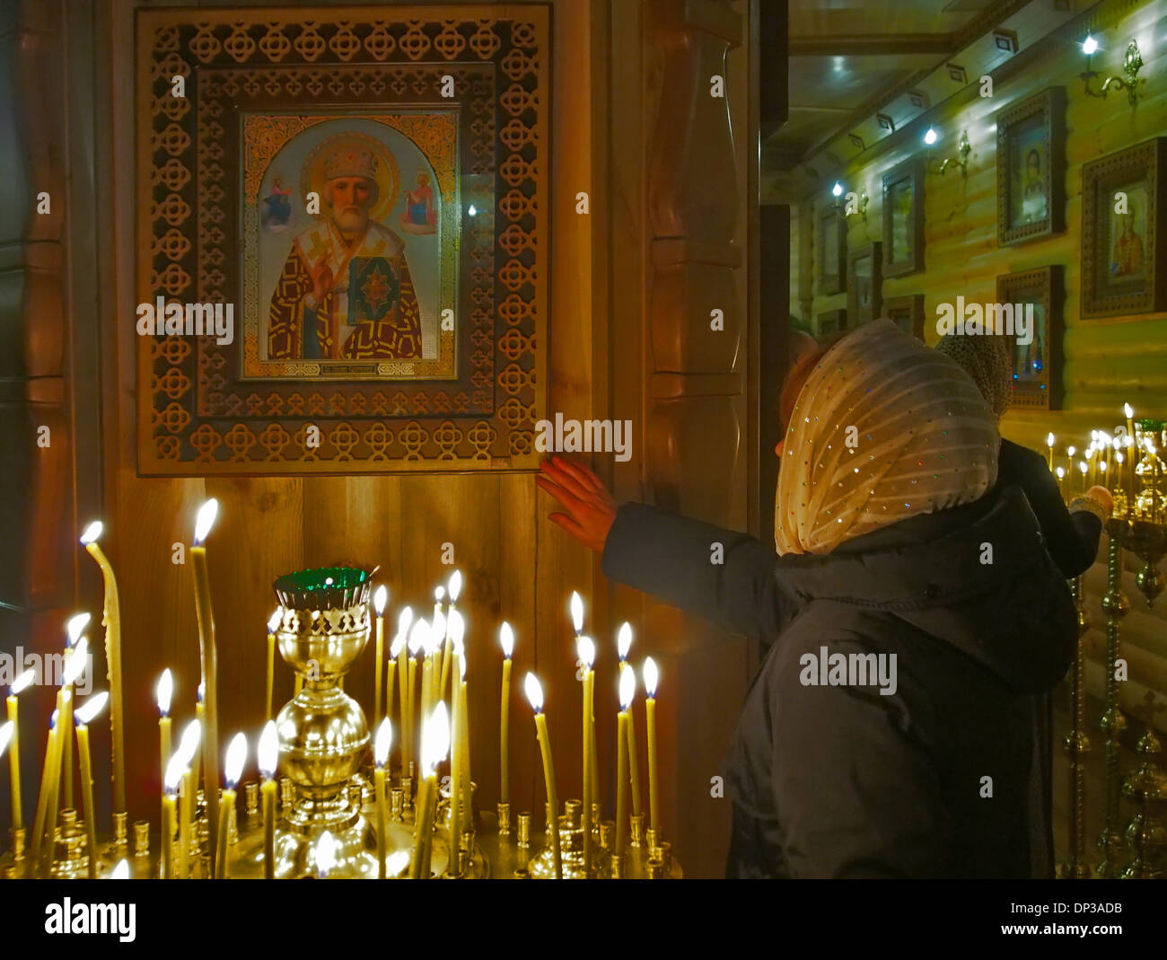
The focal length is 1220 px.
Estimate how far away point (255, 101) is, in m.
1.71
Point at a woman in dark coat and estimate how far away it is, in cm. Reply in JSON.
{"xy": [880, 611], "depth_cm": 128.8}
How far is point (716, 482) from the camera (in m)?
1.73
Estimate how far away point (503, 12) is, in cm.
172.1
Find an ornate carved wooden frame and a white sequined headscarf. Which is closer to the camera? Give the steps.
Ornate carved wooden frame: pixel (210, 218), depth ≈ 171.5 cm
White sequined headscarf: pixel (879, 442), depth ≈ 129.2 cm
Depths: 129.2 < 171.5
Closer to the camera: white sequined headscarf
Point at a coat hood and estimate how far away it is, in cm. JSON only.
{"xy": [958, 586], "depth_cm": 126.9}
